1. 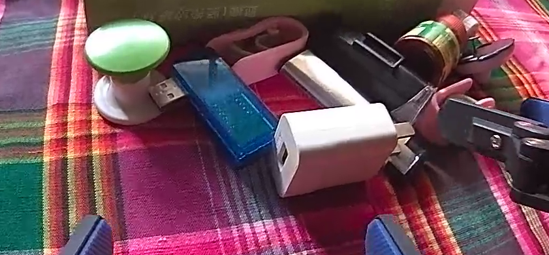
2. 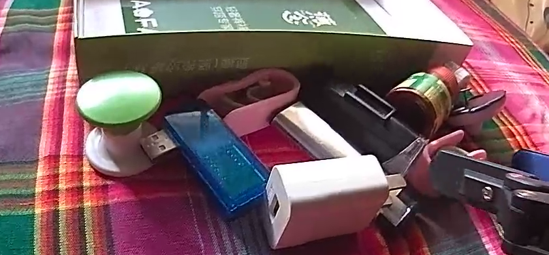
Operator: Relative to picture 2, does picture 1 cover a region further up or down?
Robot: down
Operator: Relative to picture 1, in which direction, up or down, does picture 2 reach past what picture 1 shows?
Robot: up
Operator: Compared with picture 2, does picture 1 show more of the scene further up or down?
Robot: down
